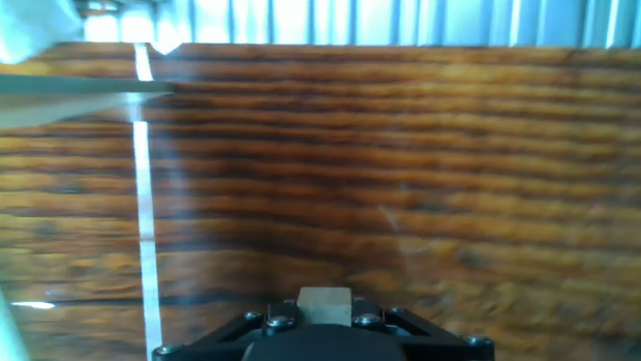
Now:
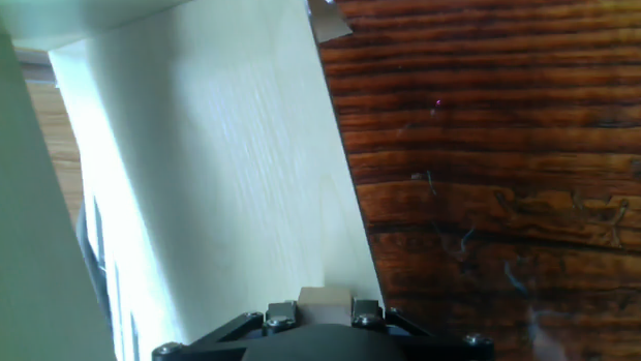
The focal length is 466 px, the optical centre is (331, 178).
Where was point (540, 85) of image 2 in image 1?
[362, 163]
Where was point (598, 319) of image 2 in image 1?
out of view
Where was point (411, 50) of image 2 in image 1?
[235, 117]
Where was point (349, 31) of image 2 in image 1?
[172, 91]
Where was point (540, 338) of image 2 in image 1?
out of view
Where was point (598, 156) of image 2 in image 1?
[420, 240]
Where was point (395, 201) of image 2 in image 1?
[223, 270]
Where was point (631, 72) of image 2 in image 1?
[453, 157]
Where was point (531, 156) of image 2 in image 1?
[355, 235]
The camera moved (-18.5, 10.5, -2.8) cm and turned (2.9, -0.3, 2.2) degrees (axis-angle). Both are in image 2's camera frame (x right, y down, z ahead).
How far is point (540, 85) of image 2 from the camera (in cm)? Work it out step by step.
In image 1: (362, 163)
Lens distortion: small
Without the rotation = (362, 163) rotated by (-2.9, 0.3, -2.2) degrees = (364, 185)
Parallax in x = 364 - 540 = -176 px
Pixels from centre = 364 - 331 = 33 px
Depth = (focal length * move right - pixels from centre * move ahead) / parallax = (466 * (-18.5) - 33 * (-2.8)) / (-176) = (-8621 - (-92.4)) / (-176) = -8528.6 / (-176) = 48.5 cm
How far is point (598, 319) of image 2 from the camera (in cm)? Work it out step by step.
In image 1: out of view, so can't triangulate
Depth ≈ 51.3 cm
